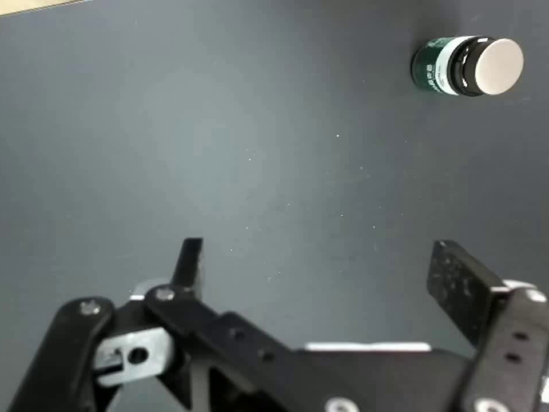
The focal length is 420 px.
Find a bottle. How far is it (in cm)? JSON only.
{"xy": [466, 64], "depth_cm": 44.9}
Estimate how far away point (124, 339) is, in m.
0.109
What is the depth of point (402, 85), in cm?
55.0
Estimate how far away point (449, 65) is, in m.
0.470
